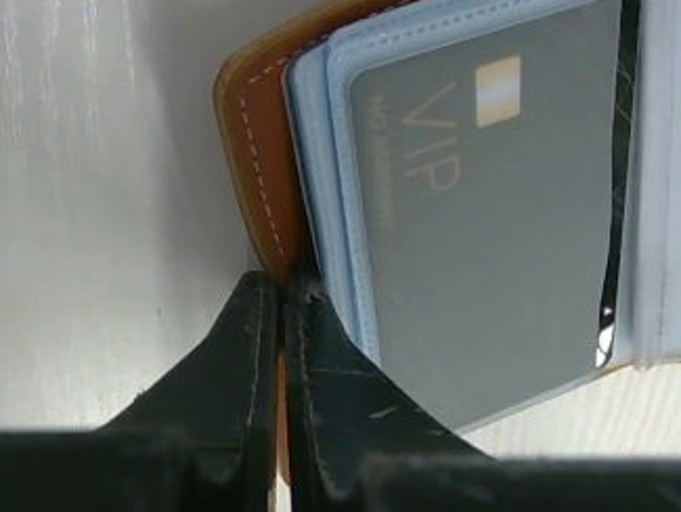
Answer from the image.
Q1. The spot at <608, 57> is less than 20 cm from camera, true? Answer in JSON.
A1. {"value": true}

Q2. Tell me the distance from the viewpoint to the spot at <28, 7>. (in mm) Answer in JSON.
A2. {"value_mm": 114}

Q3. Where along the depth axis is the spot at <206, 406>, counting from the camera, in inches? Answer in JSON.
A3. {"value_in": 3}

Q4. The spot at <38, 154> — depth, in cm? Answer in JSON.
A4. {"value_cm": 13}

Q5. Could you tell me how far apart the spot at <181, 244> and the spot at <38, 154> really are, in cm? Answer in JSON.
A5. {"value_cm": 3}

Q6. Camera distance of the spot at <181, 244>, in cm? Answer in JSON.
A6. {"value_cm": 14}

